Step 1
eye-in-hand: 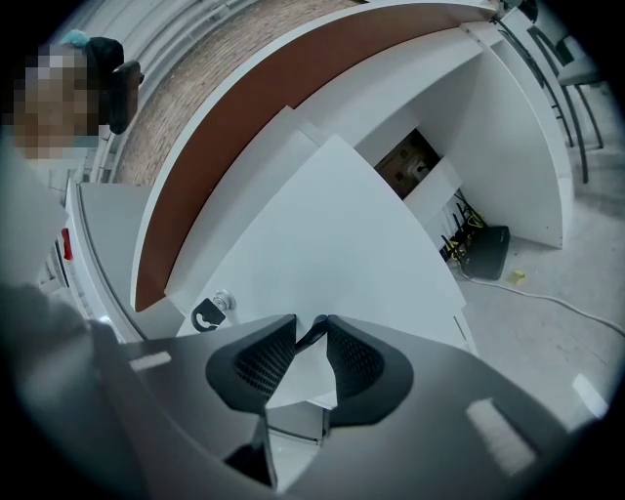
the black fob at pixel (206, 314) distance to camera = 112 mm
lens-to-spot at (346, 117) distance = 121 mm
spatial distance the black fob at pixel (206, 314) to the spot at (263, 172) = 145 mm
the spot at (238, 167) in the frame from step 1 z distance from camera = 128 mm
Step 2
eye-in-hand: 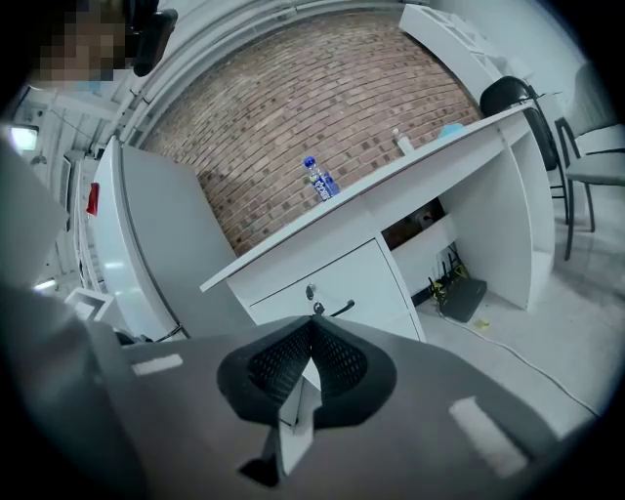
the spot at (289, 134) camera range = 725 mm
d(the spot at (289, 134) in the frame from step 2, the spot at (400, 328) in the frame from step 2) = 979 mm
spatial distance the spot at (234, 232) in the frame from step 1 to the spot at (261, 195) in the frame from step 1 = 48 mm
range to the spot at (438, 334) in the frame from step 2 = 493 mm
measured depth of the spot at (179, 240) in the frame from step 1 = 141 mm
